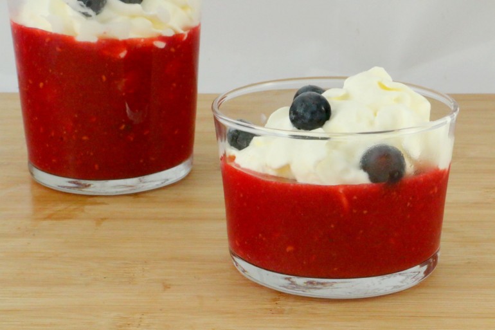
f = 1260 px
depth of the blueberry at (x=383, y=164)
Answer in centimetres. Roughly 42.0 centimetres.
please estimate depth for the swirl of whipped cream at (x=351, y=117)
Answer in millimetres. Roughly 432 millimetres.
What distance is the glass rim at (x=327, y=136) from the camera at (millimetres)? Roughly 416 millimetres.
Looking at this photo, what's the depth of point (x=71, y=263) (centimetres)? Roughly 47.9 centimetres.
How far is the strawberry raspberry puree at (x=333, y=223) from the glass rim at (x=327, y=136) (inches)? Roughly 1.2 inches.
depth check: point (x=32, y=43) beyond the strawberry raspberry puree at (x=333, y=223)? Yes.
